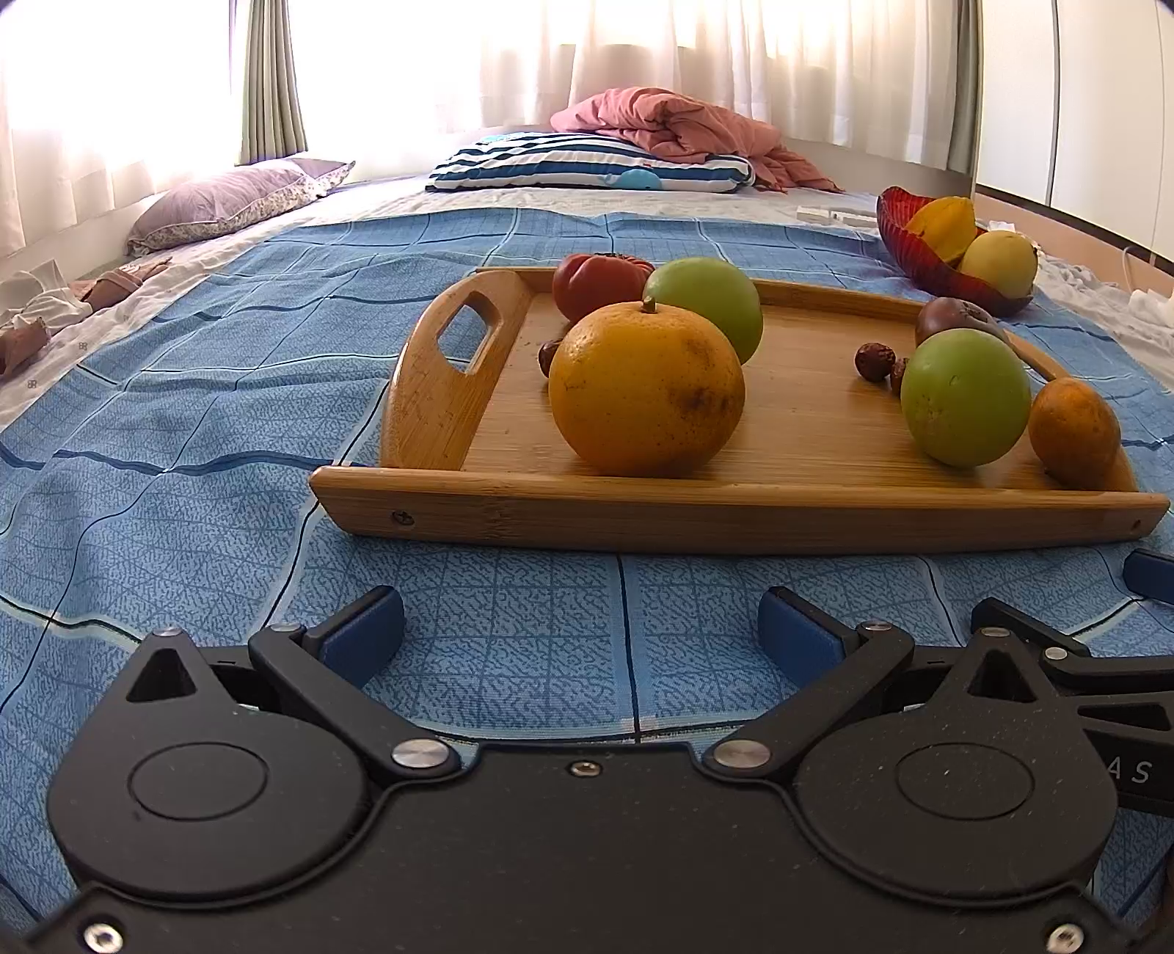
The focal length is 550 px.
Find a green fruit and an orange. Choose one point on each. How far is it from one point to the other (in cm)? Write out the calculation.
Green fruit: at (963, 385), depth ≈ 17.4 cm
Orange: at (646, 389), depth ≈ 15.9 cm
Gap in the image plane ≈ 12.9 cm
Depth gap = 17.4 - 15.9 = 1.5 cm
Straight-line distance = √(gap in the image plane² + depth gap²) = √(12.9² + 1.5²) = 13.0 cm
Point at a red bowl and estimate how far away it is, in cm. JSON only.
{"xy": [915, 256], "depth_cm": 46.6}
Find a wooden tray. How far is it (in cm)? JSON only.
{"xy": [821, 468], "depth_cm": 20.0}
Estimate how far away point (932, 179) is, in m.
1.422
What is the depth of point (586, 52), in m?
1.280
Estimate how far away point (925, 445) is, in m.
0.196
